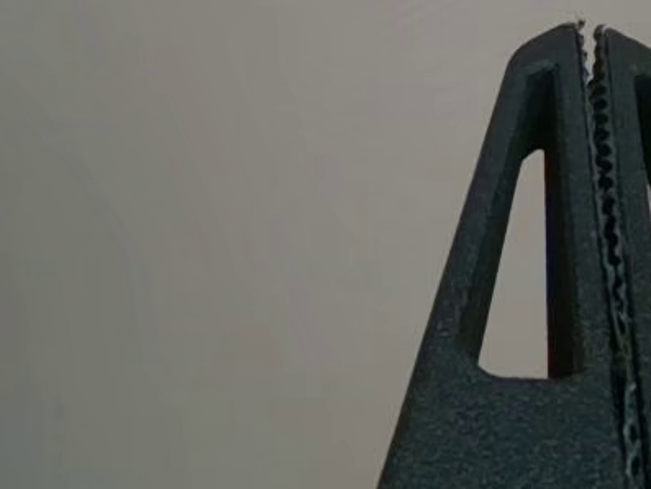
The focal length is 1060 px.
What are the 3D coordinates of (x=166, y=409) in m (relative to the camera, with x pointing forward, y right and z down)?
(0.725, -0.102, 0.106)

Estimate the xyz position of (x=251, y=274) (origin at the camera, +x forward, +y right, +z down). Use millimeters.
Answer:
(635, -42, 17)

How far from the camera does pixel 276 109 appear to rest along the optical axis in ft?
1.80

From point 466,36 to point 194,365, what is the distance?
30.0cm

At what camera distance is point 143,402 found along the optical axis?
2.380ft

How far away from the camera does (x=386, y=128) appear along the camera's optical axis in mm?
550

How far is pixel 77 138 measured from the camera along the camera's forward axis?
0.57 m

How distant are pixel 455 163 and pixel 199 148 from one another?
5.38 inches

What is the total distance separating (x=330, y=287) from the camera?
637 millimetres

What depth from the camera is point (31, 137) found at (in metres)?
0.57

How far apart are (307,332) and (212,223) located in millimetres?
103

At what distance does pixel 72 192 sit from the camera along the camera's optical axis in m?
0.60

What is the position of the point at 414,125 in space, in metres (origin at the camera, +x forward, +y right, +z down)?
(0.547, 0.046, -0.063)

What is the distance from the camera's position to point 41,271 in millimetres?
645

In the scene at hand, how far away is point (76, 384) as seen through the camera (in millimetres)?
716
